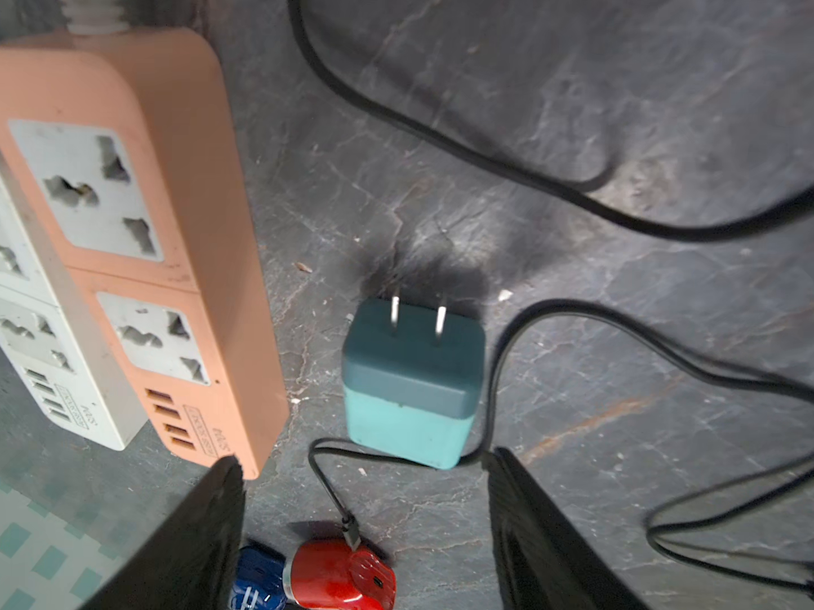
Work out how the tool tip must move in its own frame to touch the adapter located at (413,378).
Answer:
Right: 1.4 cm, up: 1.6 cm, forward: 2.0 cm.
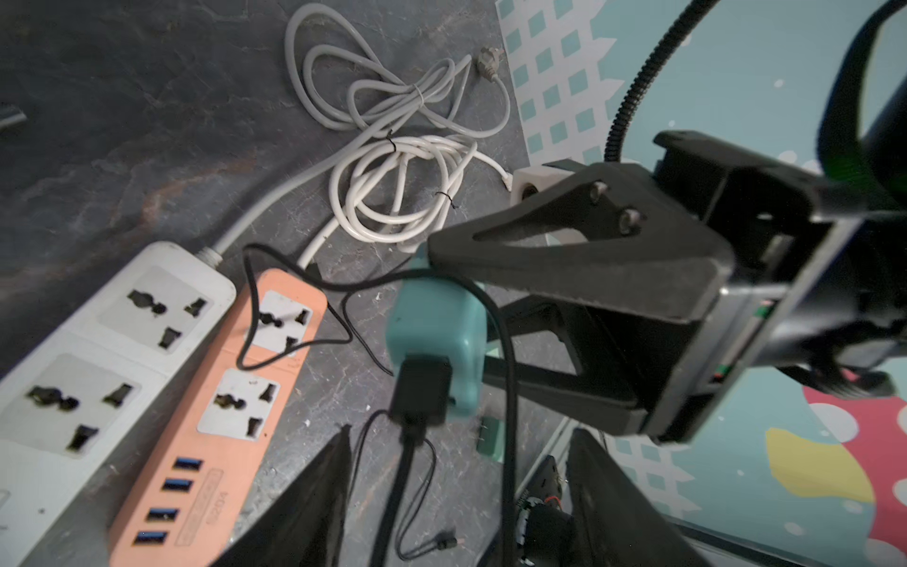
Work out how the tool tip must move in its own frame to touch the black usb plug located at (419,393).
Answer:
Left: 0.9 cm, up: 2.8 cm, back: 0.5 cm.
